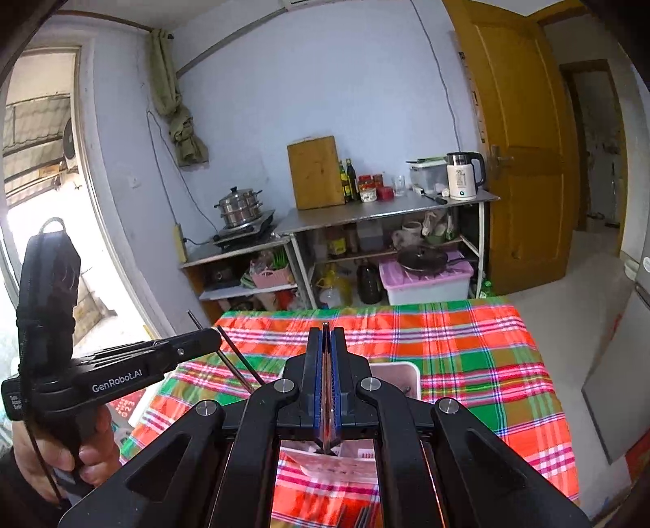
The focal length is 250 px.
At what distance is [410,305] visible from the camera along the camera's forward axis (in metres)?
0.532

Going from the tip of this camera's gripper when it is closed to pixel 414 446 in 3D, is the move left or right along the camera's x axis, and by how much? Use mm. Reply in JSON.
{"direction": "right", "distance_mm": 22}

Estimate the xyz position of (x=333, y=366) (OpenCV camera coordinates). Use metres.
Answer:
(0.004, 0.036, 0.091)

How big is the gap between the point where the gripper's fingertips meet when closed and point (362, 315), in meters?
0.431

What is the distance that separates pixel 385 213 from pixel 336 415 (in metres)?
1.165

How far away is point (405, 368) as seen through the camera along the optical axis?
0.765ft

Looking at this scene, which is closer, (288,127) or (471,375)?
(471,375)

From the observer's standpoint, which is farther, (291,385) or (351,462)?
(351,462)

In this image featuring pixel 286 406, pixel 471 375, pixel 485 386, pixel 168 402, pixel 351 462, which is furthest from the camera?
pixel 168 402

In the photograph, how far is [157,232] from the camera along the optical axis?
3.914 ft

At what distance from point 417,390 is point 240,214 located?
1353mm

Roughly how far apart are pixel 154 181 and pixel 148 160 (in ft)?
0.475

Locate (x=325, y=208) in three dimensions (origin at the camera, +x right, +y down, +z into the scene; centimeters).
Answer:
(1.2, -39.2, 149.6)

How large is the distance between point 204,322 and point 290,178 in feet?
3.650

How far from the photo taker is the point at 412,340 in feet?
1.446

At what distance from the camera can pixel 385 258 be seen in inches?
62.03

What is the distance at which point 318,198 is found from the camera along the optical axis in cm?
153.5

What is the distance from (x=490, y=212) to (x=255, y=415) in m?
1.514

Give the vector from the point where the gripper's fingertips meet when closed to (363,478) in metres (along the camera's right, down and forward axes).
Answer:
(0.049, 0.218, 0.099)

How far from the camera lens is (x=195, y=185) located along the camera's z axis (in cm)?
156.2

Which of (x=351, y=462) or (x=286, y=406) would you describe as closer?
(x=286, y=406)

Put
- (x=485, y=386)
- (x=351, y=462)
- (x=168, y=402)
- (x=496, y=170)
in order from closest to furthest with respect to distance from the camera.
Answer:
(x=351, y=462) → (x=485, y=386) → (x=168, y=402) → (x=496, y=170)

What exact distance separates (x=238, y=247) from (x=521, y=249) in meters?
1.738

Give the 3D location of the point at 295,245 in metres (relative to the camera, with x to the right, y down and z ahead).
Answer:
(-0.143, -0.139, 1.270)

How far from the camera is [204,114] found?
1.358 meters

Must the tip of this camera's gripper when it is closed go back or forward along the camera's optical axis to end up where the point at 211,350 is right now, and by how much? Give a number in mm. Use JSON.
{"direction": "forward", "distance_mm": 42}

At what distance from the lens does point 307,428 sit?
0.064 metres
